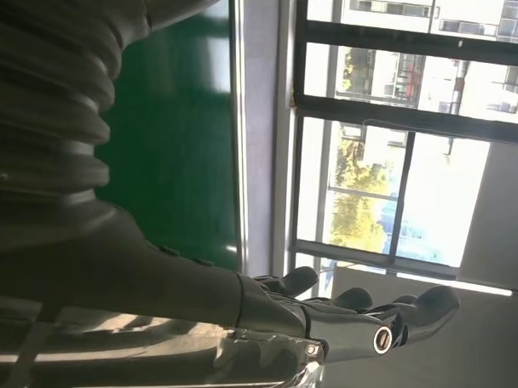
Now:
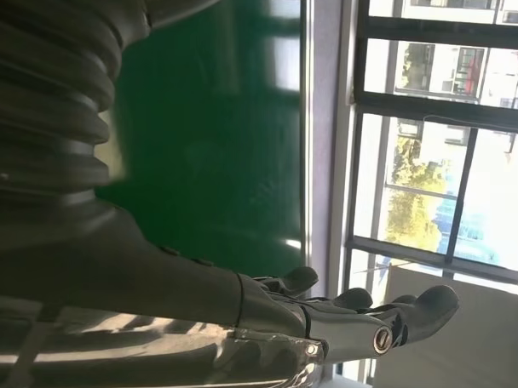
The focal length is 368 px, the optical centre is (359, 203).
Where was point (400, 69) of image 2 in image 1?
[341, 73]
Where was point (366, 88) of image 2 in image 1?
[306, 92]
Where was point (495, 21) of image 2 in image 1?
[430, 30]
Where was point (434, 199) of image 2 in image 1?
[379, 201]
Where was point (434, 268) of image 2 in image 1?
[379, 268]
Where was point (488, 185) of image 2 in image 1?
[426, 186]
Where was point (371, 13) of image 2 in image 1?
[309, 17]
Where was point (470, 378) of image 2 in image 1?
[415, 372]
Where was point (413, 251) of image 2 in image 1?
[358, 252]
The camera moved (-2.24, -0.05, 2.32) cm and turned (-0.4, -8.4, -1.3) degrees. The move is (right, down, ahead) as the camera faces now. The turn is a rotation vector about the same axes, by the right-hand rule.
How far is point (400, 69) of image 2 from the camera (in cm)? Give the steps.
Match in image 1: (341, 73)
Lens distortion: small
Corrected for the turn = (341, 73) rotated by (0.4, 8.4, 1.3) degrees = (398, 70)
Disparity in x = 398 − 400 = -2 px, too small to triangulate
Depth by eye ≈ 279.9 cm
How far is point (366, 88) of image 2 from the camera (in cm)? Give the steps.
Match in image 1: (306, 92)
Lens distortion: small
Corrected for the turn = (306, 92) rotated by (0.4, 8.4, 1.3) degrees = (363, 90)
Disparity in x = 363 − 366 = -3 px, too small to triangulate
Depth by eye ≈ 293.9 cm
